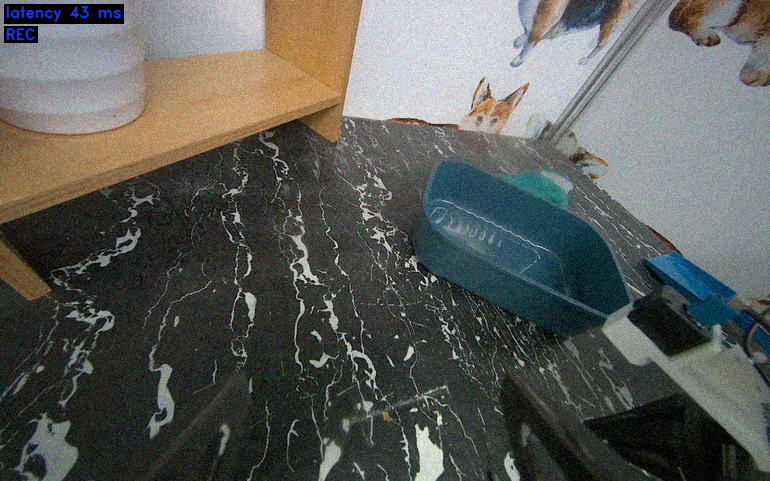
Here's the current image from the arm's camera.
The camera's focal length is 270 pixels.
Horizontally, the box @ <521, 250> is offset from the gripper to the right.
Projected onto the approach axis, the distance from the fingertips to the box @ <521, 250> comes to twenty-eight centimetres.
